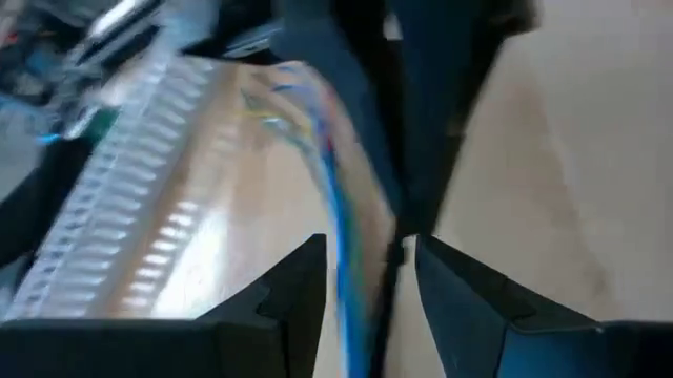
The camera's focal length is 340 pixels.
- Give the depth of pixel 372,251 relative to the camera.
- 7.3 inches
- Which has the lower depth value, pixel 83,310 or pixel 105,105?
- pixel 83,310
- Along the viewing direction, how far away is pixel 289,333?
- 2.4 inches
